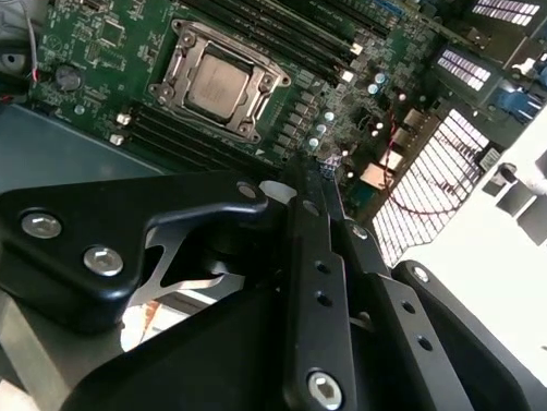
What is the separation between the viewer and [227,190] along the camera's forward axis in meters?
0.109

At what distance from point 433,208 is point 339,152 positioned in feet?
0.411

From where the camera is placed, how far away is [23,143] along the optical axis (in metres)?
0.328

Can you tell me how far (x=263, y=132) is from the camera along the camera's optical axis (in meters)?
0.376

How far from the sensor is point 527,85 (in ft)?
0.773

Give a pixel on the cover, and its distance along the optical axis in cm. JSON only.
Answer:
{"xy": [178, 57], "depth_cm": 34.1}

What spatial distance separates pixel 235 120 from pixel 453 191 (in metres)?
0.187

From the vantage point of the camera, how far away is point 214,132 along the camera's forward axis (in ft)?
1.236

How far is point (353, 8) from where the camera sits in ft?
1.064

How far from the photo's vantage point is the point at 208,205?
0.329 feet

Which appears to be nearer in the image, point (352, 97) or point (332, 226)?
point (332, 226)

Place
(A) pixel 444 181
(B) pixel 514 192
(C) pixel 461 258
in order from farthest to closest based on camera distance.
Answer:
(C) pixel 461 258 → (B) pixel 514 192 → (A) pixel 444 181

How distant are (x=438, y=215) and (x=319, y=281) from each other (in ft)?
0.640

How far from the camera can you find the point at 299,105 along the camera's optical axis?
0.357 m

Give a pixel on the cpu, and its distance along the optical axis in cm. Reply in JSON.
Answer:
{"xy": [218, 83], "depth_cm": 34.9}

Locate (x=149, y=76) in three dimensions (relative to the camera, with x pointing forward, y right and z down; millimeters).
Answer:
(355, -102, -106)

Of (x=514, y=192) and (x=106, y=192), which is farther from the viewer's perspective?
(x=514, y=192)

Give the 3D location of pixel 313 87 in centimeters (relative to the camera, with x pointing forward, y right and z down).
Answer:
(35.5, 3.3, -9.7)

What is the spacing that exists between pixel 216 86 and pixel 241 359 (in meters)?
0.307
